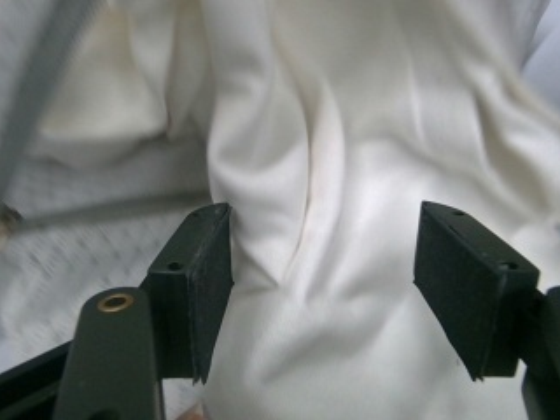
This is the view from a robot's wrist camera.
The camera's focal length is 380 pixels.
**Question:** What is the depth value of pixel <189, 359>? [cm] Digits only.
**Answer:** 7

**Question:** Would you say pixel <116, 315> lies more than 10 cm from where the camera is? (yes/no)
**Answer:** No

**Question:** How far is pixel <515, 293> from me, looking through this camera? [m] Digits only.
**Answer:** 0.07

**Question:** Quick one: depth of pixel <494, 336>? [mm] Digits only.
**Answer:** 72

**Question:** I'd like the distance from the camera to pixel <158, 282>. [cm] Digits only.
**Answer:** 7

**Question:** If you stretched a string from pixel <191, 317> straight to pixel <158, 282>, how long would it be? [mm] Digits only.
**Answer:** 10

